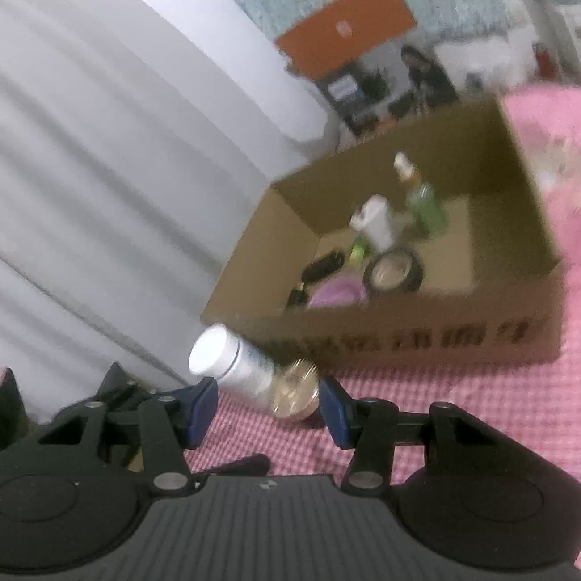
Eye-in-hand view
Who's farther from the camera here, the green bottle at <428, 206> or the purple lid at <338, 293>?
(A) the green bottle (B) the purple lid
B
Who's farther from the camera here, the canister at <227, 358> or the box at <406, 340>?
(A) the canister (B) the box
A
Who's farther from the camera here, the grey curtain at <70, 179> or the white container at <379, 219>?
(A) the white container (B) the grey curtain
B
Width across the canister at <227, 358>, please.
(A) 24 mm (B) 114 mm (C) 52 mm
C
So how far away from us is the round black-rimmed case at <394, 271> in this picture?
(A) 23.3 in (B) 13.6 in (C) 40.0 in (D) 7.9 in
B
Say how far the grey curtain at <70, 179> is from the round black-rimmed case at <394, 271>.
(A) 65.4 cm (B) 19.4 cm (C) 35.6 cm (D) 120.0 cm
D
